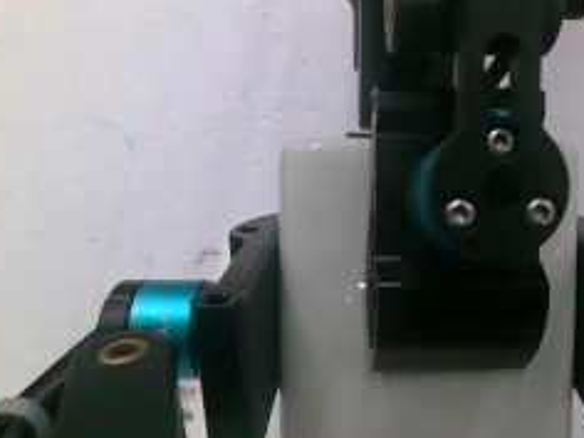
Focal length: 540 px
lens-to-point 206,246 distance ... 28.3 cm
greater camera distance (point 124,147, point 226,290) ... point 124,147
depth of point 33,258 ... 31.9 cm
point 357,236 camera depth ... 7.7 cm
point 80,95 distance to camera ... 35.7 cm
